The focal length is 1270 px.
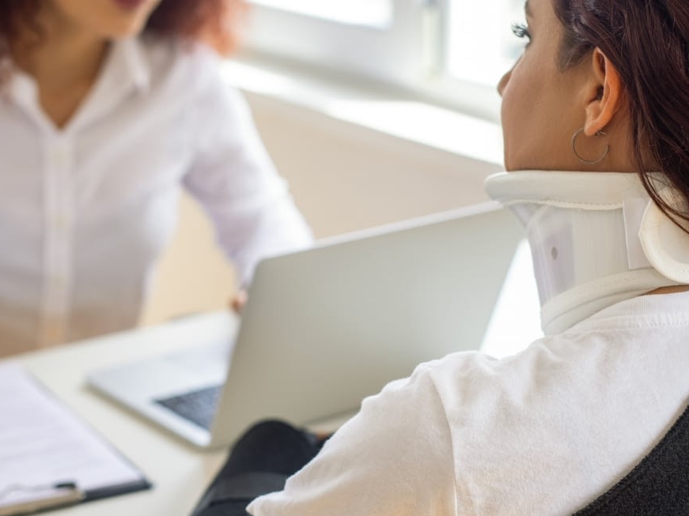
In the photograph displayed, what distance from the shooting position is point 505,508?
2.43 ft

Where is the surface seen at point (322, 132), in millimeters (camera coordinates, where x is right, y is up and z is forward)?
(-42, 239, 2403)

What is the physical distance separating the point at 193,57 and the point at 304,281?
84 centimetres

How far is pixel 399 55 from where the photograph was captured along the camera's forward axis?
2.41 m

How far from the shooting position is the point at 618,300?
2.81ft

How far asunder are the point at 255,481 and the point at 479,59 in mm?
1362

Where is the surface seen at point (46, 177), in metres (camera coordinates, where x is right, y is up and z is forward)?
(-0.43, 0.12, 1.82)

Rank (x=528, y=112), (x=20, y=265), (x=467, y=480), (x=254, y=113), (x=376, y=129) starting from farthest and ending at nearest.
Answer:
(x=254, y=113) > (x=376, y=129) > (x=20, y=265) > (x=528, y=112) > (x=467, y=480)

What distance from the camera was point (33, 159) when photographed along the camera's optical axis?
1.81 metres

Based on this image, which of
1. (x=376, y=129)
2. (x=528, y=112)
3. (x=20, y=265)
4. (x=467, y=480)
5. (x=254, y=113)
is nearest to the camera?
(x=467, y=480)

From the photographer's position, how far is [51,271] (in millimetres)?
1864

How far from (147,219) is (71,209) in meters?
0.14

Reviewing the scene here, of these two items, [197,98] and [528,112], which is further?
[197,98]

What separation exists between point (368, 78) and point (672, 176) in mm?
1746

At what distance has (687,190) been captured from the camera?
80 centimetres

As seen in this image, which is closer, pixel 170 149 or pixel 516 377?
pixel 516 377

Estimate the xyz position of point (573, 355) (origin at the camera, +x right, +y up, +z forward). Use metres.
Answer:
(0.14, -0.06, 0.78)

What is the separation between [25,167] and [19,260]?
5.6 inches

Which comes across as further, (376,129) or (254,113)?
(254,113)

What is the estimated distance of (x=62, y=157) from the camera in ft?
5.97

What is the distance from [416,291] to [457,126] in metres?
0.92

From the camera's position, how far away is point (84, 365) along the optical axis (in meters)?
1.54

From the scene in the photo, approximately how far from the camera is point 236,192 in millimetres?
2006
